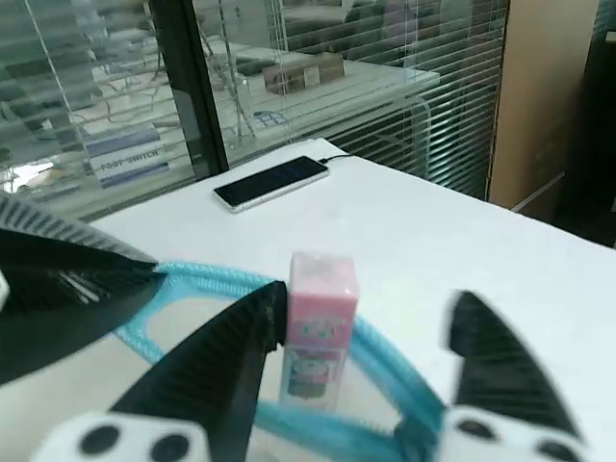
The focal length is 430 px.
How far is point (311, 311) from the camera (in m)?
0.125
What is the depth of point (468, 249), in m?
0.466
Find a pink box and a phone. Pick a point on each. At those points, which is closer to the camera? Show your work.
Pink box: at (323, 293), depth ~ 12.4 cm
Phone: at (283, 178), depth ~ 62.2 cm
Comparison: 12.4 < 62.2
Answer: pink box
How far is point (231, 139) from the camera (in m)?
0.740
